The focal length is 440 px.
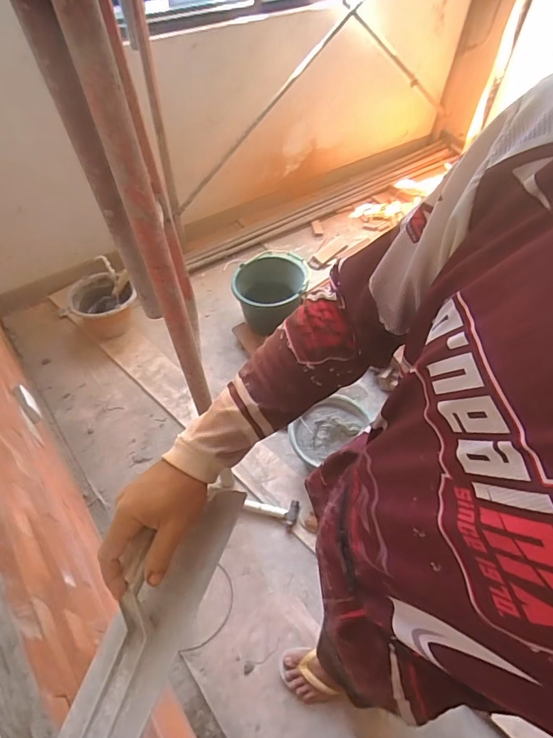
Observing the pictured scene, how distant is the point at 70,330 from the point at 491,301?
182.8 cm

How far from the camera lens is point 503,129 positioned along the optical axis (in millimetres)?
262

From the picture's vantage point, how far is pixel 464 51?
7.359ft

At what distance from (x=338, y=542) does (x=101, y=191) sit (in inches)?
21.24

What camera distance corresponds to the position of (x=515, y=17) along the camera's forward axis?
189.0 cm

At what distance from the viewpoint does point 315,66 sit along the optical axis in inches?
72.53

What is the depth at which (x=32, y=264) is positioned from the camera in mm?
1795

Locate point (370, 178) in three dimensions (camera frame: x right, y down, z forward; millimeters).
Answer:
(527, -1070, 2478)

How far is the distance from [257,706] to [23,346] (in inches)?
57.21

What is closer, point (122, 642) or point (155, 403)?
point (122, 642)

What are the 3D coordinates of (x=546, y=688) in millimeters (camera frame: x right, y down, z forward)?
(153, 181, 250)

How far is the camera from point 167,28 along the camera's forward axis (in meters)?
1.498

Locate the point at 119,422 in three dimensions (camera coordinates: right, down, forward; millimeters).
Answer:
(-557, 191, 1563)

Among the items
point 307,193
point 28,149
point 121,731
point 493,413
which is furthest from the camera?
point 307,193

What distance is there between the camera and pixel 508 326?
0.242 metres

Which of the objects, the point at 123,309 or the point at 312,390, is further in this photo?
the point at 123,309

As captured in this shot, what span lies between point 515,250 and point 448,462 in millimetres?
136

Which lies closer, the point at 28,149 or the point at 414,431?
the point at 414,431

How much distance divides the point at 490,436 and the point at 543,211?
12.5 cm

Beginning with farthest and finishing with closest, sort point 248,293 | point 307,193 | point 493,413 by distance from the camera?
1. point 307,193
2. point 248,293
3. point 493,413

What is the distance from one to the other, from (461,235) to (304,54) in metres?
1.884

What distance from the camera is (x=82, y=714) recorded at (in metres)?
0.402

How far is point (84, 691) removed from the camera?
41.4cm
